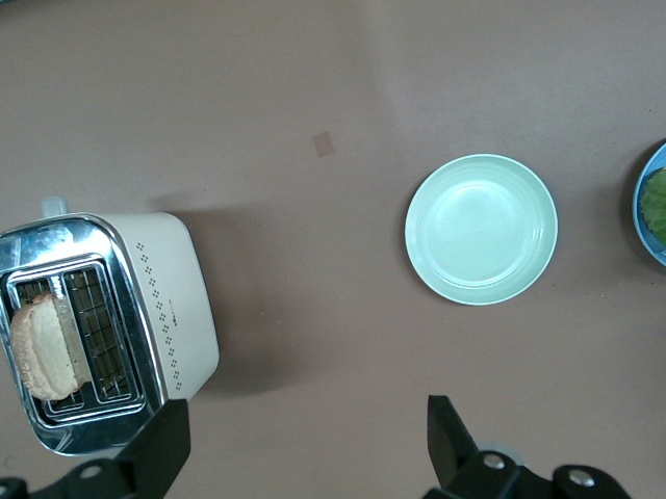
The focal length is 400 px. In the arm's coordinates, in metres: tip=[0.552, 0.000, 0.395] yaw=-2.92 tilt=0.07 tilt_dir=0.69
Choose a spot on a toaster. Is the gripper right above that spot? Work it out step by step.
Toaster: pixel (156, 303)
Going straight down, the gripper lands at: (347, 263)
Error right in the picture ≈ -0.200 m
Error up in the picture ≈ -0.019 m
Picture right, in the arm's axes = (cos(yaw), sin(yaw)) = (cos(-2.92), sin(-2.92)) = (-0.976, -0.220)
Picture up, in the arm's axes = (-sin(yaw), cos(yaw)) = (0.220, -0.976)
Move = error right × picture right + error up × picture up = -0.200 × (-0.976, -0.220) + (-0.019) × (0.220, -0.976) = (0.191, 0.063) m
New position = tip + move = (0.552, 0.000) + (0.191, 0.063) = (0.743, 0.063) m
Length of the move = √(0.191² + 0.063²) = 0.201 m
Lined up (within 0.02 m)? 0.201 ≥ 0.02, so no
